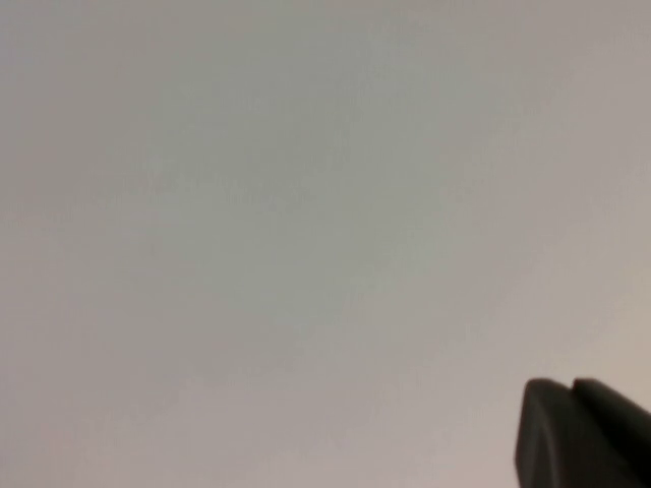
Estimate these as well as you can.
Query: Less than 90 cm between the lens and the spot at (x=47, y=250)?
Result: Yep
Query: Less than 70 cm between the lens and the spot at (x=465, y=417)?
Result: Yep
Query: Less than 30 cm between the lens and the spot at (x=163, y=387)?
Result: Nope
Query: Less than 73 cm between the lens and the spot at (x=197, y=25)?
Result: Yep
